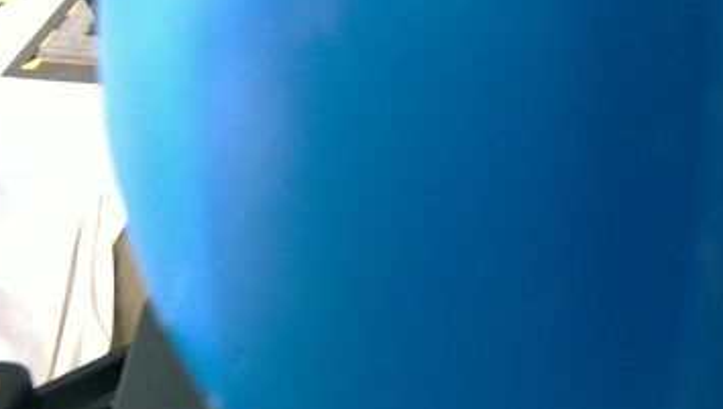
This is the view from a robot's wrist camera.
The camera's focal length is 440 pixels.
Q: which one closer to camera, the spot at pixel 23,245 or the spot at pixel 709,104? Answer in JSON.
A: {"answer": "spot at pixel 709,104"}
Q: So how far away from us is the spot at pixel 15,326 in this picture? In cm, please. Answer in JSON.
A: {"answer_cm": 31.1}
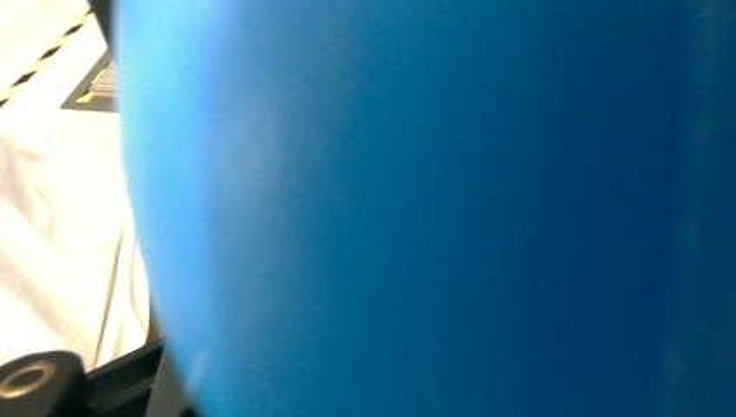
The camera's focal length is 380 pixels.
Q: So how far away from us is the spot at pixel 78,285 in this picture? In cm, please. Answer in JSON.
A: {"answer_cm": 32.1}
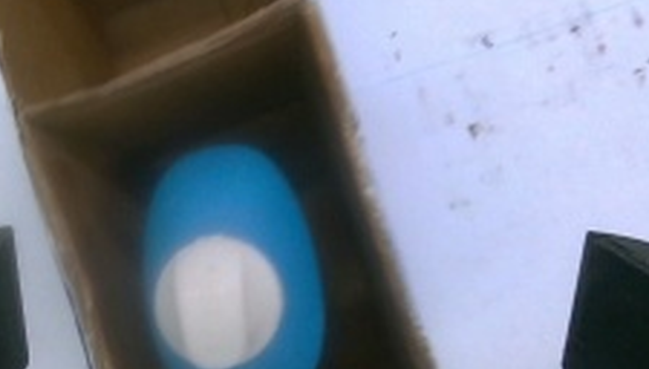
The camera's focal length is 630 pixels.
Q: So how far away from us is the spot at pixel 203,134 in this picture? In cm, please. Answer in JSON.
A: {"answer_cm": 32.2}
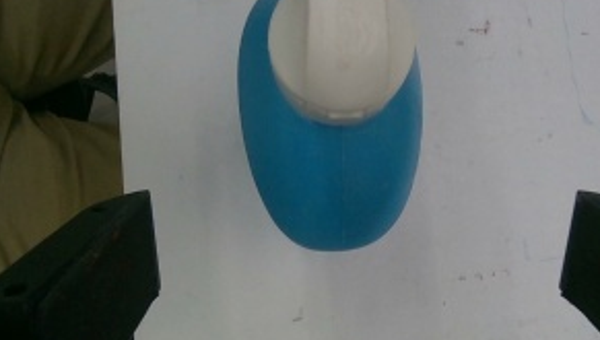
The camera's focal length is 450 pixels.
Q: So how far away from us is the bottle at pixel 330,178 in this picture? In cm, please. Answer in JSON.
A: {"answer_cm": 11.8}
